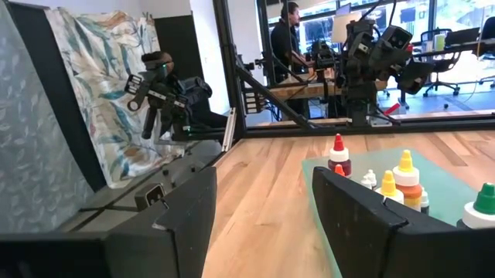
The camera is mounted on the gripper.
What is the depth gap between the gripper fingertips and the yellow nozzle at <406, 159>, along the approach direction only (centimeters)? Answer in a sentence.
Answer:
The forward distance from the fingertips along the gripper's pointing direction to the yellow nozzle at <406, 159> is 16.7 centimeters.
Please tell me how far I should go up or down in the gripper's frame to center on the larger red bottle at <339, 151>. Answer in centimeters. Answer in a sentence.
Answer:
The up/down offset of the larger red bottle at <339, 151> from the tool axis, in gripper coordinates, is 9.7 centimeters down.
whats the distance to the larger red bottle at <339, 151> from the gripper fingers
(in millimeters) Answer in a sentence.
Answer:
Distance from the claw tips to the larger red bottle at <339, 151> is estimated at 300 millimeters.
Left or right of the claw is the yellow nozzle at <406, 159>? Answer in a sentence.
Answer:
With the gripper as reference, the yellow nozzle at <406, 159> sits to the right.
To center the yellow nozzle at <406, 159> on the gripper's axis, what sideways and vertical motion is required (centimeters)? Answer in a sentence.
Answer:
The alignment correction needed for the yellow nozzle at <406, 159> in the end effector's frame is 17.4 centimeters right and 6.9 centimeters down.
